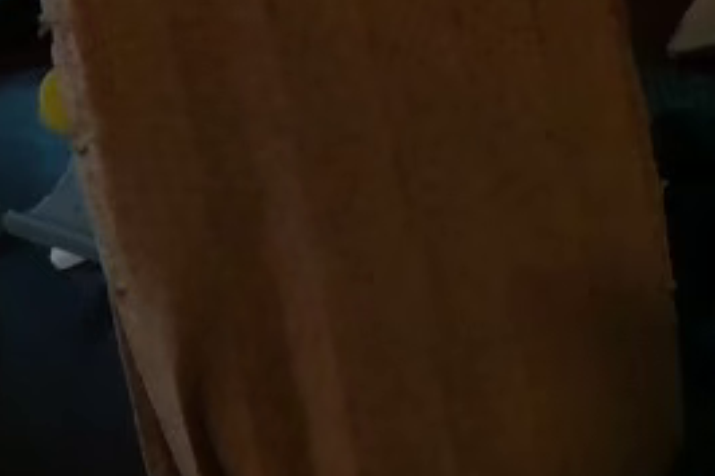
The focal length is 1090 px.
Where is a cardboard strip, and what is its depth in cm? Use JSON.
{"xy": [350, 170], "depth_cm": 7.1}
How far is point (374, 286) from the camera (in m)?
0.071
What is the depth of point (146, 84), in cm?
6.8
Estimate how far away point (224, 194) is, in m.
0.069
